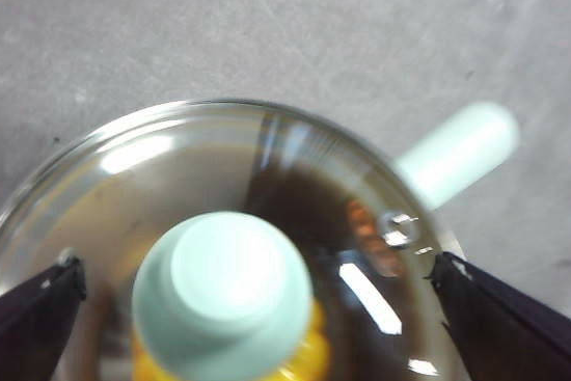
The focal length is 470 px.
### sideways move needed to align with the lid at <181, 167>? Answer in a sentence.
The left/right displacement of the lid at <181, 167> relative to the tool tip is 3.1 cm left.

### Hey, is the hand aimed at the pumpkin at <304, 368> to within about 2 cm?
No.

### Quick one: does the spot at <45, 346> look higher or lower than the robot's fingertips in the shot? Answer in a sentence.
In the shot, the spot at <45, 346> appears lower than the robot's fingertips.

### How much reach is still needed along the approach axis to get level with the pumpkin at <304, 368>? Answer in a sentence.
The fingertips would come level with the pumpkin at <304, 368> after a forward move of 0.8 cm.

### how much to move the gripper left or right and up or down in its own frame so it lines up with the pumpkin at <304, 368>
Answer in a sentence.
In the end effector's frame, pointing the fingers straight at the pumpkin at <304, 368> calls for a shift of 1.3 cm right and 4.1 cm down.

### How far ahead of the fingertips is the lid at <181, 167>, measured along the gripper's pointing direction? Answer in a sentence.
The axial distance from the jaws to the lid at <181, 167> is 5.9 cm.

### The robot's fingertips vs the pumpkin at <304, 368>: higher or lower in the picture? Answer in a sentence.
In the picture, the robot's fingertips appear higher than the pumpkin at <304, 368>.

